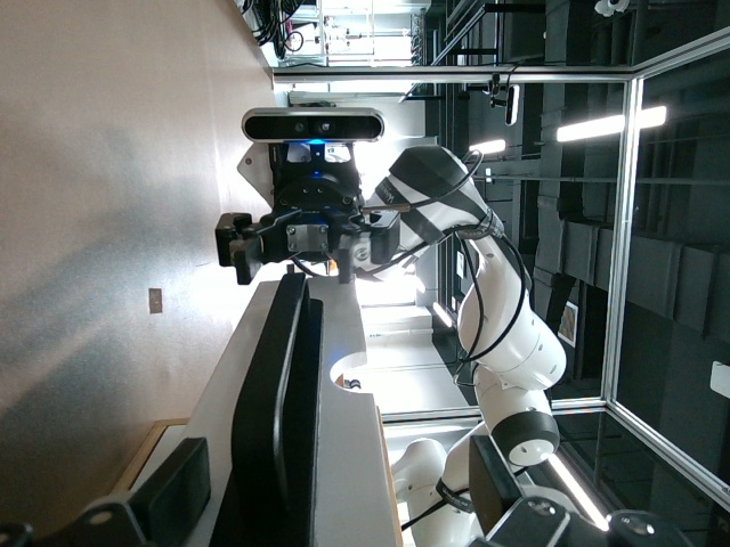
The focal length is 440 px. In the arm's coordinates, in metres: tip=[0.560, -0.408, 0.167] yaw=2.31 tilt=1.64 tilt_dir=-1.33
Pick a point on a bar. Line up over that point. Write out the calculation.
Bar: pixel (280, 433)
Where the gripper would land: (312, 447)
Gap right in the image ≈ 0.012 m (as if seen from straight overhead; perspective puts the point's pixel left of the landing spot)
Gap up in the image ≈ -0.025 m (as if seen from straight overhead; perspective puts the point's pixel above the landing spot)
Image right, in the arm's axes = (cos(yaw), sin(yaw)) = (cos(2.31), sin(2.31)) = (-0.674, 0.739)
Image up, in the arm's axes = (-sin(yaw), cos(yaw)) = (-0.739, -0.674)
Move = gap right × image right + gap up × image up = 0.012 × (-0.674, 0.739) + (-0.025) × (-0.739, -0.674) = (0.010, 0.026) m
Goal = tip + move = (0.560, -0.408) + (0.010, 0.026) = (0.570, -0.382) m
Distance to move = √(0.010² + 0.026²) = 0.028 m
Lined up before the move (within 0.02 m)? 0.028 ≥ 0.02, so no
